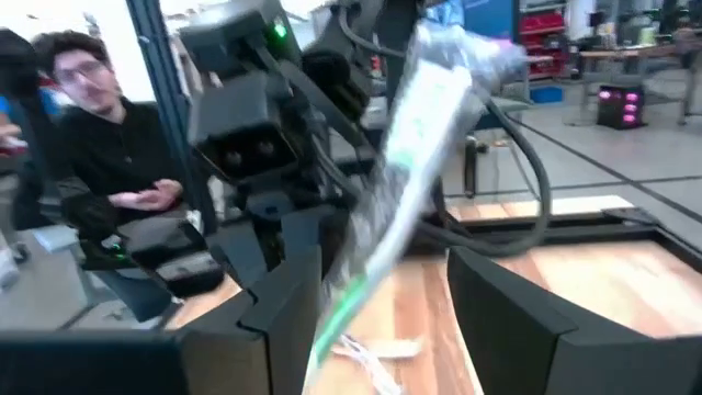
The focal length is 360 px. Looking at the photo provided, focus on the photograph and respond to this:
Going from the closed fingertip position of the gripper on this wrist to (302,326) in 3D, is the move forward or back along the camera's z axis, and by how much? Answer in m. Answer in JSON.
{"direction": "back", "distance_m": 0.027}

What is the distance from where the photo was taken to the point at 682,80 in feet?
14.718

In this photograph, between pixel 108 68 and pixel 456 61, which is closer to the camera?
pixel 456 61

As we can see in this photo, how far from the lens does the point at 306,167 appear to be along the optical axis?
0.663 feet

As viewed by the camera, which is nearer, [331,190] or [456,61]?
[456,61]

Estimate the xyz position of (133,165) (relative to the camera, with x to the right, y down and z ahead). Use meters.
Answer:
(-0.764, -0.117, 1.242)

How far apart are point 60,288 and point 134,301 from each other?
1612 mm

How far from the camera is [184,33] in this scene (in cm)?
21.2

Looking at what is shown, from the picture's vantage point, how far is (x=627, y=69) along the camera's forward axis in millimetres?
4478

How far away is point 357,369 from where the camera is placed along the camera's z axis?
0.391m

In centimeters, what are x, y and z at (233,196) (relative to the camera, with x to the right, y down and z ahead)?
(-6.9, -0.1, 20.7)

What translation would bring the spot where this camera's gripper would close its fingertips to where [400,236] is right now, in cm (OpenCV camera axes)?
(0.5, -0.7, 0.2)

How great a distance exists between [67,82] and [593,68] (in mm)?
5814

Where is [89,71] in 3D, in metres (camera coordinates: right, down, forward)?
(-0.759, -0.367, 1.023)

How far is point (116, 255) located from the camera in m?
0.681

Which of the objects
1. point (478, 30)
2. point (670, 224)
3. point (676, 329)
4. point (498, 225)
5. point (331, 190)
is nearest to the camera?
point (331, 190)

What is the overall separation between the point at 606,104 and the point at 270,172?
5135 mm

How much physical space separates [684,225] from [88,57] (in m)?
3.008

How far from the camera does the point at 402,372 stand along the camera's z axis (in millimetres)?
379

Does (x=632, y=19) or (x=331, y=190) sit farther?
(x=632, y=19)

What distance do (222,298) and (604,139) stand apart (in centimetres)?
444.9

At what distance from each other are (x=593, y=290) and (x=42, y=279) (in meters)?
3.162

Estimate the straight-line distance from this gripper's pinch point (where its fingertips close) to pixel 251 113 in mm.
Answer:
104

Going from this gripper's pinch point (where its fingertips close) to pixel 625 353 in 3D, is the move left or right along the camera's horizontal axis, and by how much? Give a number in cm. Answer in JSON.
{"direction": "right", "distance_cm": 2.5}

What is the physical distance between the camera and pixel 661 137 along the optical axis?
3.643 meters

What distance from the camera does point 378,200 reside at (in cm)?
11.3

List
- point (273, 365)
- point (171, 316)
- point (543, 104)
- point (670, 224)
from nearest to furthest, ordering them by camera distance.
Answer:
1. point (273, 365)
2. point (171, 316)
3. point (670, 224)
4. point (543, 104)
